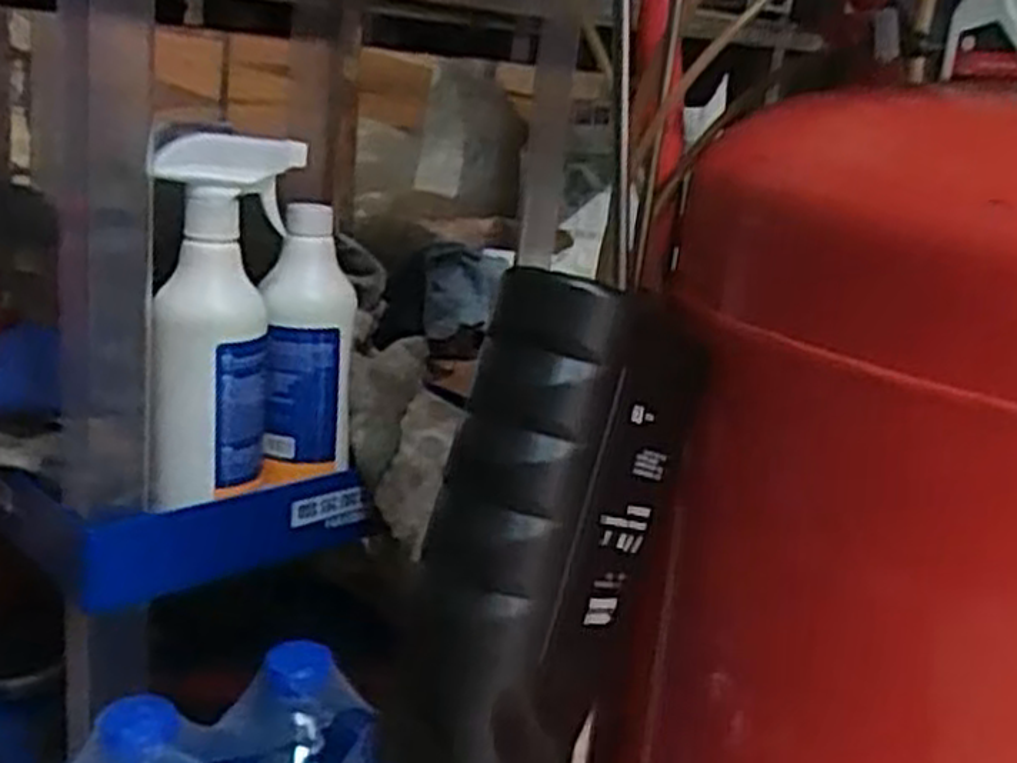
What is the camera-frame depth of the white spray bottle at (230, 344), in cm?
61.7
